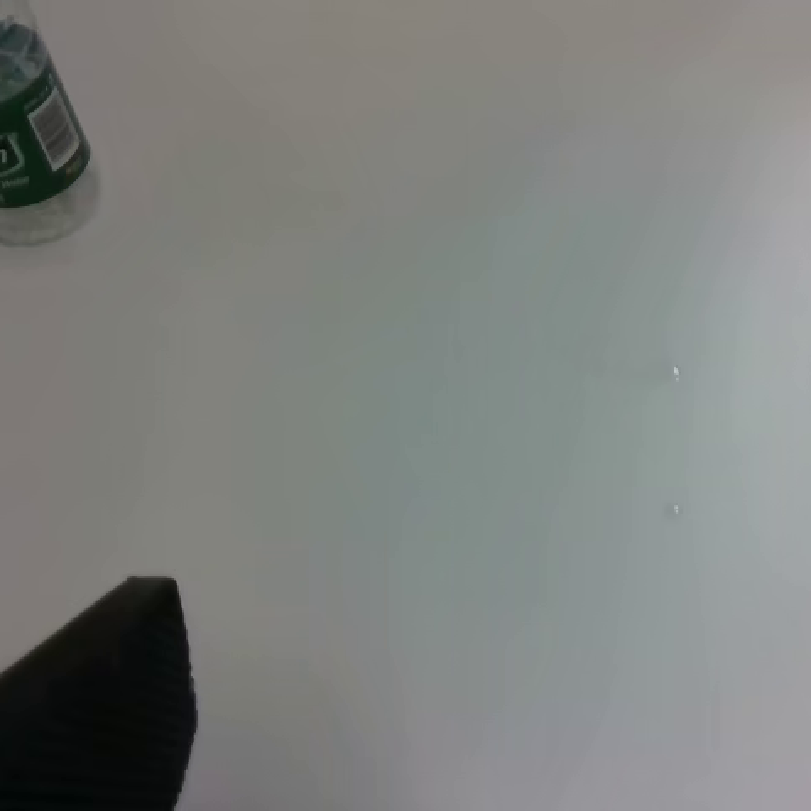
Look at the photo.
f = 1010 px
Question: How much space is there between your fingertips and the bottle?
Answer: ~0.399 metres.

